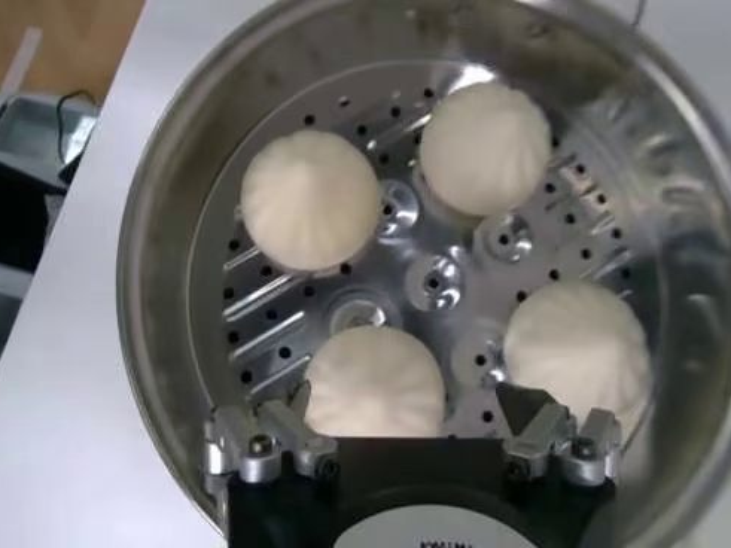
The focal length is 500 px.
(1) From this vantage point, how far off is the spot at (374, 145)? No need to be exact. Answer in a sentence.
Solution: It's about 300 mm away.
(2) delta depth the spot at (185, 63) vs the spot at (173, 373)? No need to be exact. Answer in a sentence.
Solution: The spot at (185, 63) is farther by 244 mm.
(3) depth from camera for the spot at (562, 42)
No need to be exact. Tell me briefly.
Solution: Approximately 263 mm.
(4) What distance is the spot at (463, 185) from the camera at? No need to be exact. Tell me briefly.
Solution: Looks like 270 mm.
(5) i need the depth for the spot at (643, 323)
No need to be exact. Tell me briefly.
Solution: Roughly 280 mm from the viewpoint.
